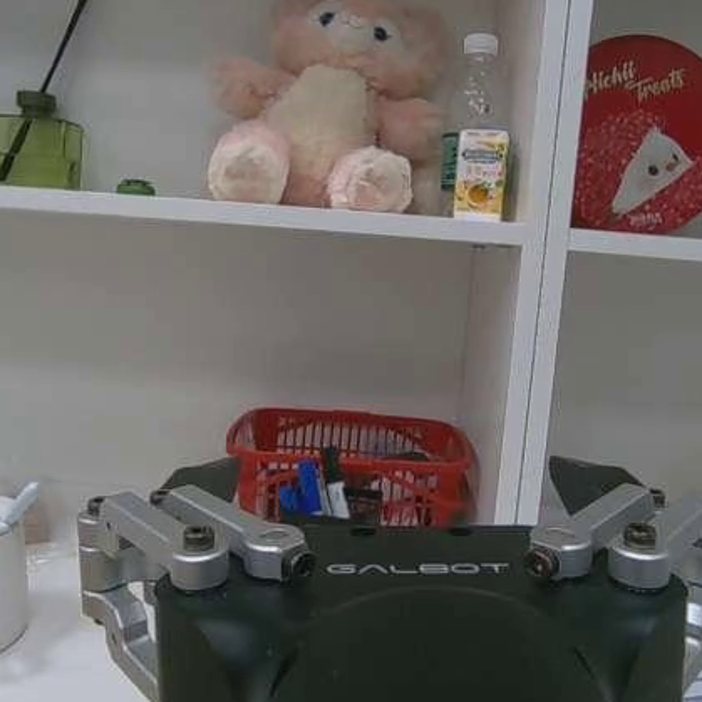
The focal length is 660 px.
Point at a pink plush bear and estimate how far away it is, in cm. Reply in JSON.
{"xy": [332, 131], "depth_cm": 63.7}
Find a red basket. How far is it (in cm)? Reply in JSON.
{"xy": [424, 493], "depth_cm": 62.2}
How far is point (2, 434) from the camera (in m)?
0.802
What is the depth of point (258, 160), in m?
0.559
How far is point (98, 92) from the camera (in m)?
0.759
